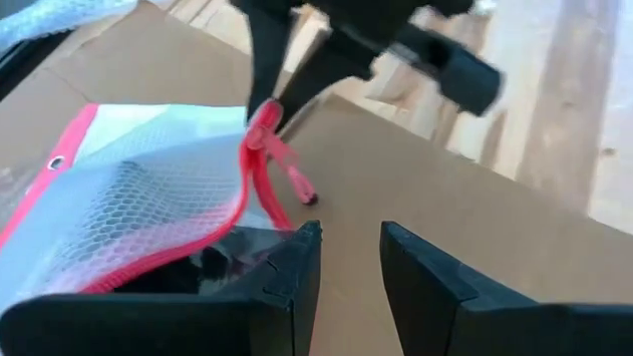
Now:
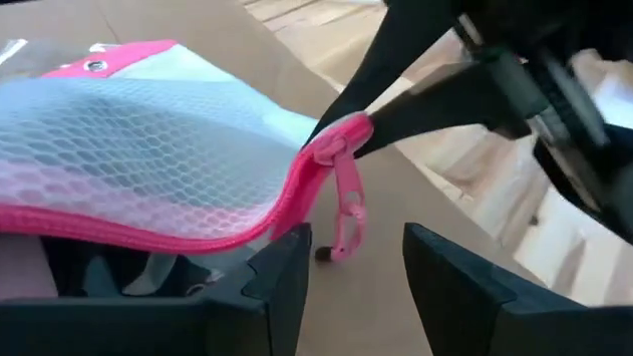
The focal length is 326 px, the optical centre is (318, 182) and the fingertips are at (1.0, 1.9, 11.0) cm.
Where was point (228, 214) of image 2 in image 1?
[221, 207]
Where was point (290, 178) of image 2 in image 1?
[241, 166]
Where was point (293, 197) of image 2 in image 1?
[252, 176]
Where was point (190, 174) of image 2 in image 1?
[187, 194]
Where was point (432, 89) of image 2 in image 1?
[311, 62]
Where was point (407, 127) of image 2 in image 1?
[307, 94]
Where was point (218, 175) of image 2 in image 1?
[202, 185]
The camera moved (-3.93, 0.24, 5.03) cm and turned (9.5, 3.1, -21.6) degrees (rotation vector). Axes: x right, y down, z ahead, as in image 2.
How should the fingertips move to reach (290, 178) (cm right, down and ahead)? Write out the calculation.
Same point in image 1: (241, 166)
Lens distortion: small
Without the rotation = (241, 166) rotated by (-9.5, -3.1, 21.6) degrees = (224, 188)
Parallax in x = 224 - 290 = -66 px
Pixels from centre = 224 - 318 = -94 px
Depth = (focal length × move right - pixels from centre × move ahead) / parallax = (326 × (-3.93) - (-94) × 5.03) / (-66) = (-1281.18 - (-472.82)) / (-66) = -808.36 / (-66) = 12.2 cm
Right of the camera = (x - centre x) × depth / focal length = (290 - 318) × 12.2 / 326 = -1.0 cm
Down from the camera = (y - centre y) × depth / focal length = (178 - 182) × 12.2 / 326 = -0.1 cm
Offset = (right, down, depth) - fingertips = (-1.0, -0.1, 12.2) - (1.0, 1.9, 11.0) = (-2.0, -2.0, 1.2) cm
Between the fingers? no
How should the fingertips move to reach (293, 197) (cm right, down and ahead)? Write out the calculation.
Same point in image 1: (252, 176)
Lens distortion: small
Without the rotation = (252, 176) rotated by (-9.5, -3.1, 21.6) degrees = (230, 202)
Parallax in x = 230 - 293 = -63 px
Pixels from centre = 230 - 318 = -88 px
Depth = (focal length × move right - pixels from centre × move ahead) / parallax = (326 × (-3.93) - (-88) × 5.03) / (-63) = (-1281.18 - (-442.64)) / (-63) = -838.54 / (-63) = 13.3 cm
Right of the camera = (x - centre x) × depth / focal length = (293 - 318) × 13.3 / 326 = -1.0 cm
Down from the camera = (y - centre y) × depth / focal length = (197 - 182) × 13.3 / 326 = 0.6 cm
Offset = (right, down, depth) - fingertips = (-1.0, 0.6, 13.3) - (1.0, 1.9, 11.0) = (-2.0, -1.3, 2.3) cm
Between the fingers? no
